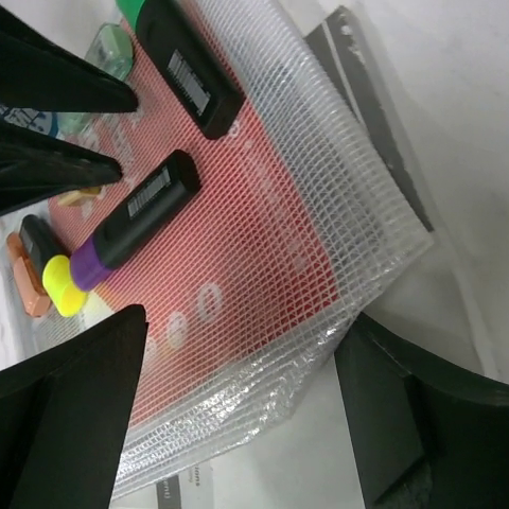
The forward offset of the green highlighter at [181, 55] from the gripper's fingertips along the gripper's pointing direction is 9 centimeters.
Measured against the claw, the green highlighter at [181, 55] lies left.
